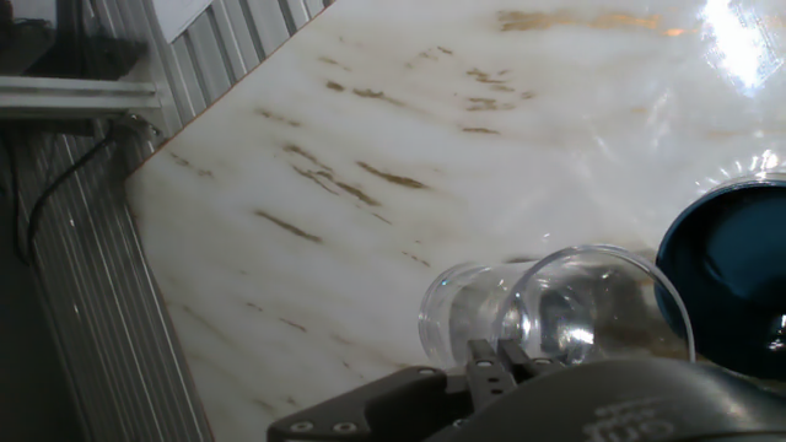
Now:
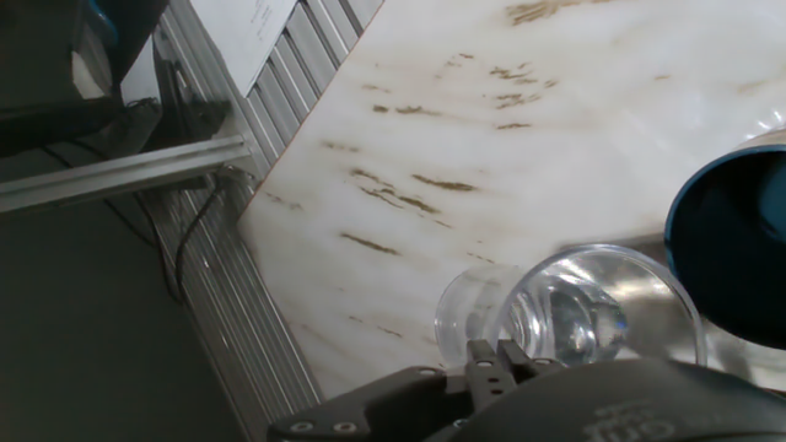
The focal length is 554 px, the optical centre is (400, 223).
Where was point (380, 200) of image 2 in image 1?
[312, 183]
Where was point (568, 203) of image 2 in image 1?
[520, 216]
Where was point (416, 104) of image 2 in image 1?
[378, 89]
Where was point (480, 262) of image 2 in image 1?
[414, 262]
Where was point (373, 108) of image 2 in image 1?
[327, 84]
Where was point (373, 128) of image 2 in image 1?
[322, 104]
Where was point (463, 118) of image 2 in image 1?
[427, 113]
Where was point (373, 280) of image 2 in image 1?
[286, 267]
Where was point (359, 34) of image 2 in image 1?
[326, 4]
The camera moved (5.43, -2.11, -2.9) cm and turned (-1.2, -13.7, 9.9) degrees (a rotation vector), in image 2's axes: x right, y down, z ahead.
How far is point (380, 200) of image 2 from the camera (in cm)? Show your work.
Match in image 1: (312, 183)
Lens distortion: small
Corrected for the turn = (312, 183) rotated by (1.2, 13.7, -9.9) degrees = (438, 176)
Disparity in x = 438 - 380 = 58 px
Pixels from centre = 438 - 400 = 38 px
Depth = (focal length × move right - pixels from centre × move ahead) / disparity = (554 × 5.43 - 38 × (-2.9)) / 58 = (3008.22 - (-110.2)) / 58 = 3118.42 / 58 = 53.8 cm
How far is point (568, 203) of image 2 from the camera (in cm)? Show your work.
Match in image 1: (520, 216)
Lens distortion: small
Corrected for the turn = (520, 216) rotated by (1.2, 13.7, -9.9) degrees = (664, 169)
Disparity in x = 664 - 568 = 96 px
Pixels from centre = 664 - 400 = 264 px
Depth = (focal length × move right - pixels from centre × move ahead) / disparity = (554 × 5.43 - 264 × (-2.9)) / 96 = (3008.22 - (-765.6)) / 96 = 3773.82 / 96 = 39.3 cm
